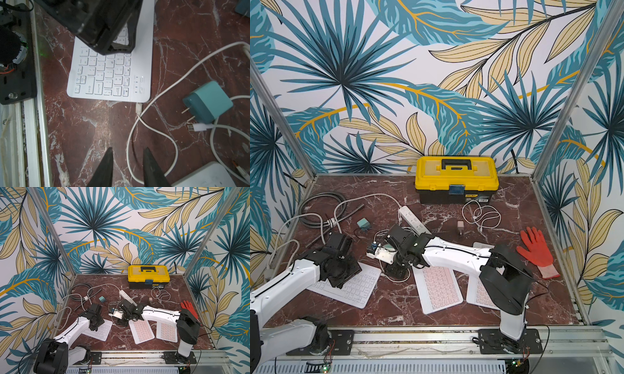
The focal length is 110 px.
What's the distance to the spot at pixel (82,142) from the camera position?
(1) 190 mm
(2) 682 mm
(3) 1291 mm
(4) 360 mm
1

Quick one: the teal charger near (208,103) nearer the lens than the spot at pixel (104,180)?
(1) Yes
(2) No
2

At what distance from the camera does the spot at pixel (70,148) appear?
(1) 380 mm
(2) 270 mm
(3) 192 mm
3

